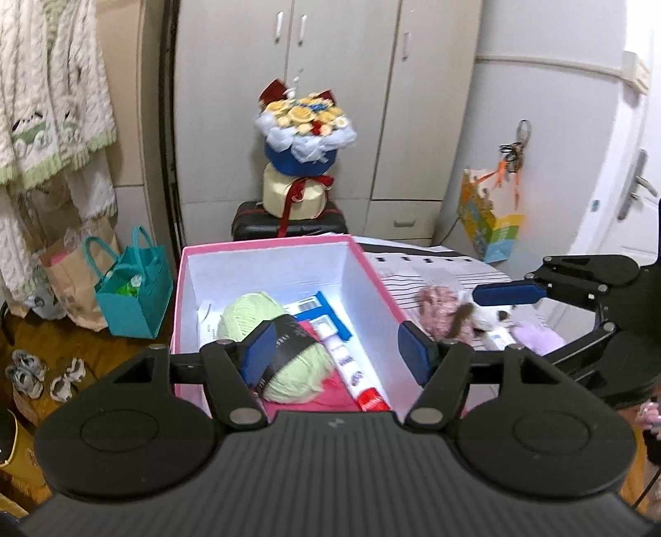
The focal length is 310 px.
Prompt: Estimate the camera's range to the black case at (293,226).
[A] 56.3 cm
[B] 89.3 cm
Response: B

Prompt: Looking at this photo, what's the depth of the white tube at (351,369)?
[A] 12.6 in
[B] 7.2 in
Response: A

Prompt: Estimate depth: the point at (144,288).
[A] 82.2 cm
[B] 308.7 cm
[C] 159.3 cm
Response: A

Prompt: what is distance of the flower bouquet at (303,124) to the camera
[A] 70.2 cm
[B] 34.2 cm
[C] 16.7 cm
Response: A

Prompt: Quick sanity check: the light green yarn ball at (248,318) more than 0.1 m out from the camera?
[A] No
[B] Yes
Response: B

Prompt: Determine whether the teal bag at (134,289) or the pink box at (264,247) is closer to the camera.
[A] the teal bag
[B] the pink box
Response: B

